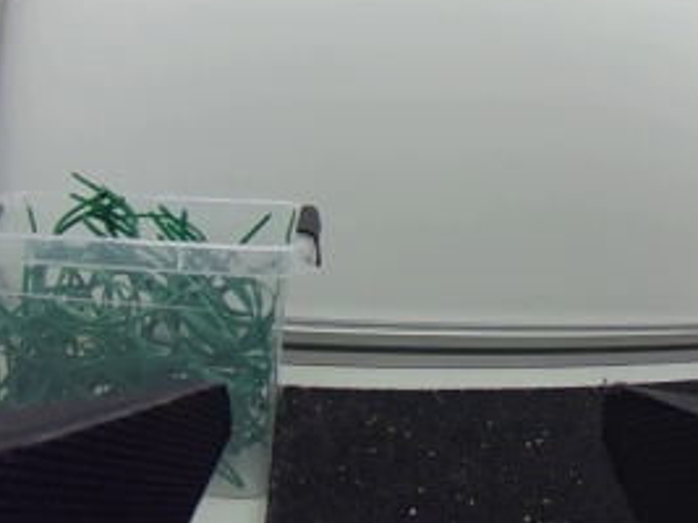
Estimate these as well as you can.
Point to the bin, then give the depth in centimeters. [113, 325], 33 cm
